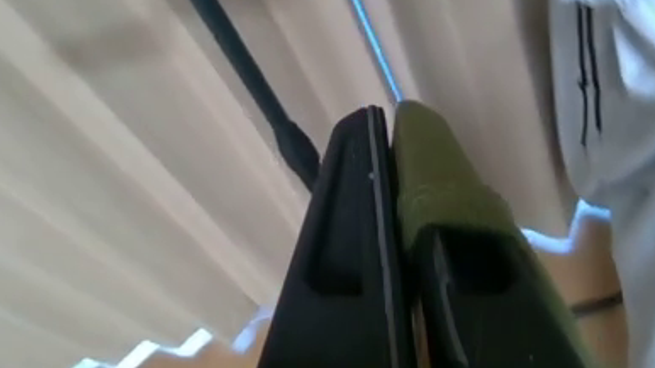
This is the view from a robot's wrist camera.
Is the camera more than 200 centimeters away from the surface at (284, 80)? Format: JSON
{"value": false}
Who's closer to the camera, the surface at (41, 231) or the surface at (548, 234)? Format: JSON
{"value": "surface at (41, 231)"}
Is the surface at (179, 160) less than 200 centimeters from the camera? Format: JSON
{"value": true}
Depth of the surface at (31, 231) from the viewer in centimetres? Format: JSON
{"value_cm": 98.4}
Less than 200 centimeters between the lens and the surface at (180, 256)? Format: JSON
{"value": true}
